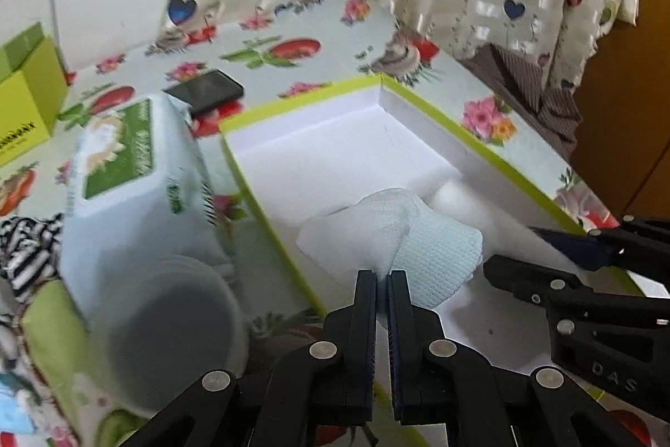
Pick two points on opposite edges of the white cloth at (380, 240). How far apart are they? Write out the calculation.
True span ≈ 5.9 cm
Opposite edges: (333, 213), (460, 286)
Span in pixels = sqrt((460 - 333)^2 + (286 - 213)^2) = 146 px
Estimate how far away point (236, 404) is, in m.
0.062
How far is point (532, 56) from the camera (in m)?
0.702
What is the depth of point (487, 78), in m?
0.571
